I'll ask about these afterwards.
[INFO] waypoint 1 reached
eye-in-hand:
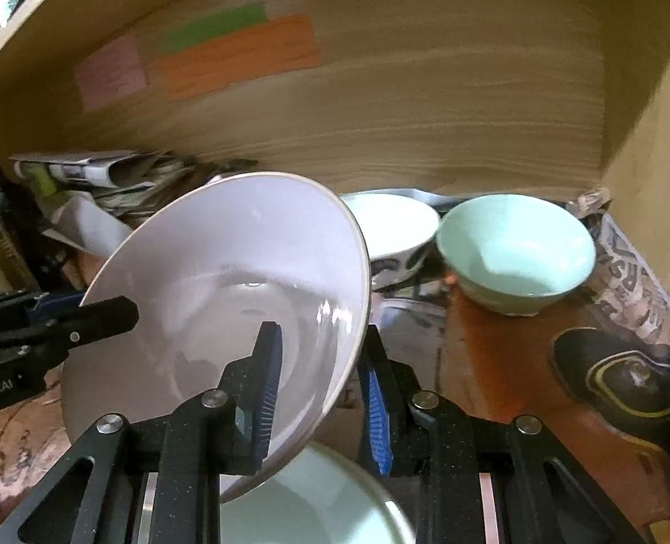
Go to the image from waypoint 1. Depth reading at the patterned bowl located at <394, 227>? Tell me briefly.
About 36.2 cm from the camera.

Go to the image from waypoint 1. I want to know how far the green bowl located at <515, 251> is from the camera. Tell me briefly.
Somewhere near 30.8 cm.

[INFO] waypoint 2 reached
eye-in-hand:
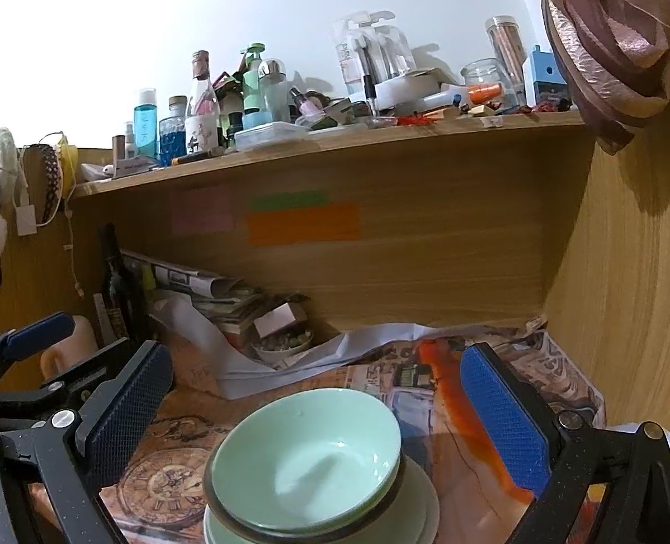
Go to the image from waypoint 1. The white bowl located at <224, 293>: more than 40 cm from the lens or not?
Nope.

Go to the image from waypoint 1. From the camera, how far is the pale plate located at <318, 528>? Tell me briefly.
The pale plate located at <318, 528> sits about 14.7 cm away.

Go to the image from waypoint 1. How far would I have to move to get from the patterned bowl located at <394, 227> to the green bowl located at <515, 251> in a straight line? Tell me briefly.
It comes to 13.1 cm.

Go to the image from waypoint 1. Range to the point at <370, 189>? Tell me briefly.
Looks like 39.7 cm.

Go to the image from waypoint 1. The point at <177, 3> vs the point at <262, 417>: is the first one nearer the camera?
Nope.

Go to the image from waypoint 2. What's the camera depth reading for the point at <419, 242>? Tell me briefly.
55.8 cm or so.

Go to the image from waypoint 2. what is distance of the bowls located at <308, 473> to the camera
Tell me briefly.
Around 25.9 cm.

